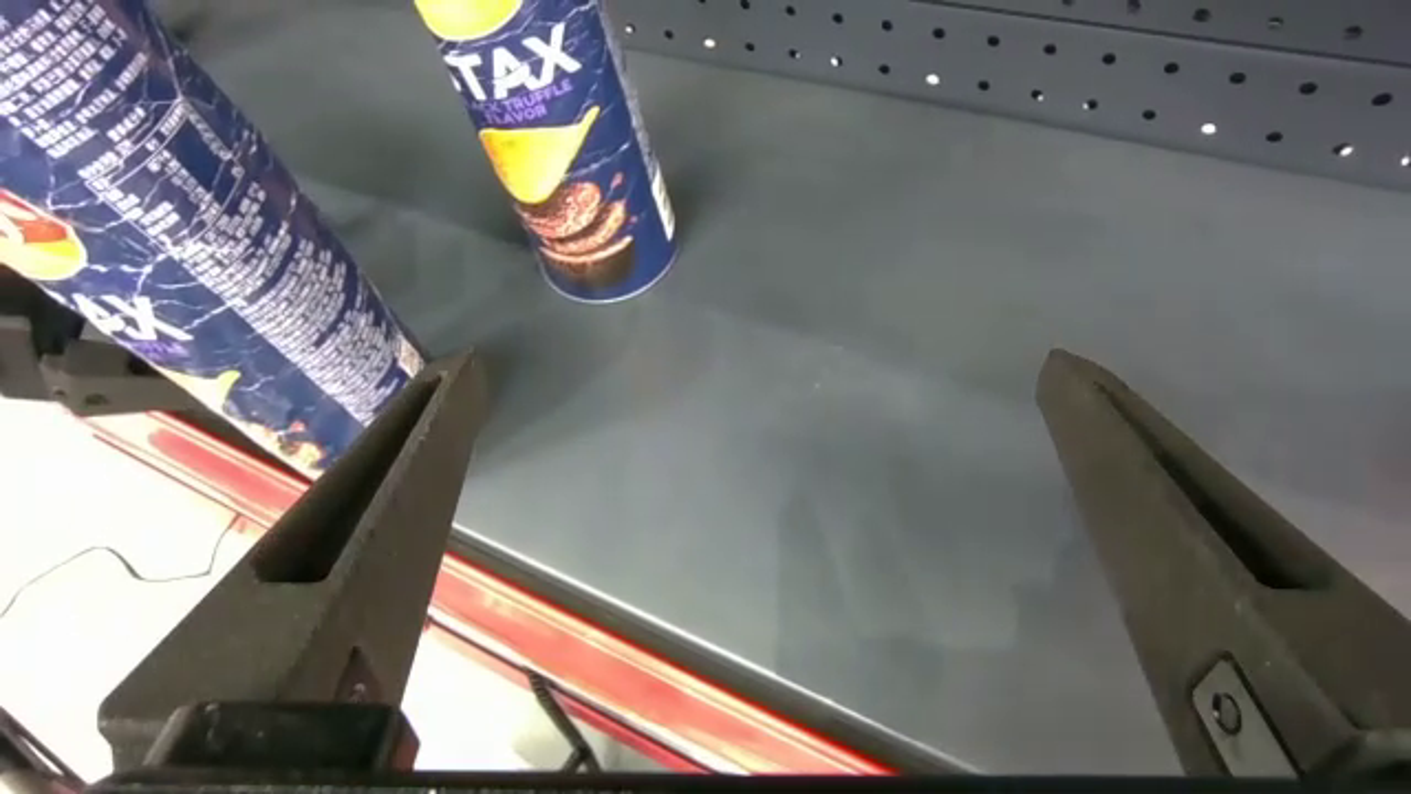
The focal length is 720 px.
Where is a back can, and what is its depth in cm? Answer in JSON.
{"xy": [532, 54], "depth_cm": 22.0}
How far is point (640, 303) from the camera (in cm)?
32.4
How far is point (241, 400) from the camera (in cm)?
20.7
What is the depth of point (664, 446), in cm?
28.2
